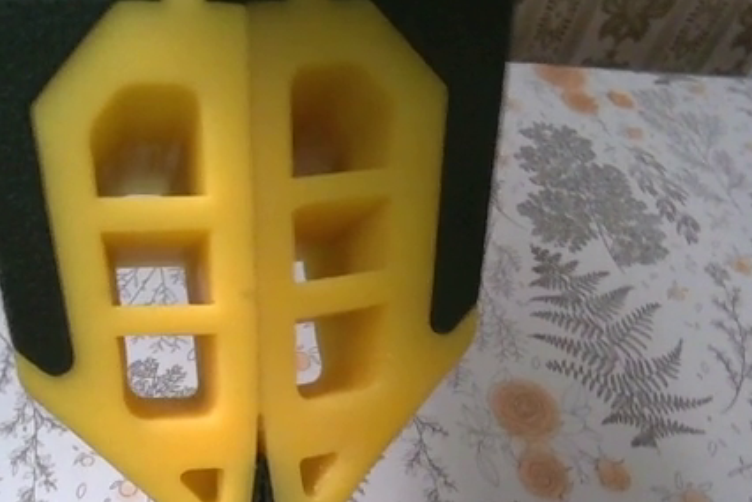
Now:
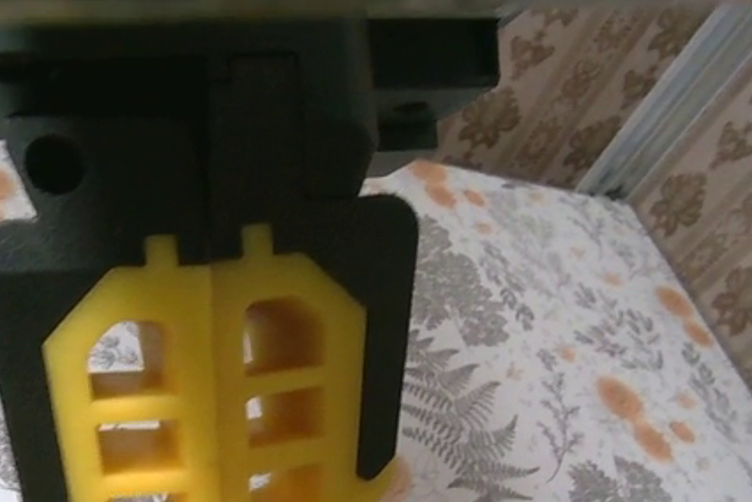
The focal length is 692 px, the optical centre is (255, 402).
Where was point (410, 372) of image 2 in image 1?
[551, 297]
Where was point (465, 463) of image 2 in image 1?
[621, 396]
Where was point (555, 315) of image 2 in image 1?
[726, 223]
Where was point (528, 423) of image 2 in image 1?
[697, 347]
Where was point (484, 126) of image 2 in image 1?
[630, 16]
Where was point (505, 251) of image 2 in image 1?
[661, 157]
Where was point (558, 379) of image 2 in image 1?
[733, 295]
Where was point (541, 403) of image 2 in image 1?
[711, 325]
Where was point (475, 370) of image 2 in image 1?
[630, 292]
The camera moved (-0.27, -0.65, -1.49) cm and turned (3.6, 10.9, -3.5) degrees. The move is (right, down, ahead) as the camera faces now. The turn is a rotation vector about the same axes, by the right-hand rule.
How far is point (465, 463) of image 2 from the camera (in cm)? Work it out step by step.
Match in image 1: (621, 396)
Lens distortion: small
With the camera's turn undone = (621, 396) rotated by (-3.6, -10.9, 3.5) degrees = (465, 455)
Parallax in y = 455 - 463 = -8 px, too small to triangulate
Depth ≈ 44.8 cm
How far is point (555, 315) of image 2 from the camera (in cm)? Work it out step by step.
Match in image 1: (726, 223)
Lens distortion: small
With the camera's turn undone = (726, 223) rotated by (-3.6, -10.9, 3.5) degrees = (557, 306)
Parallax in y = 306 - 315 = -9 px, too small to triangulate
Depth ≈ 57.7 cm
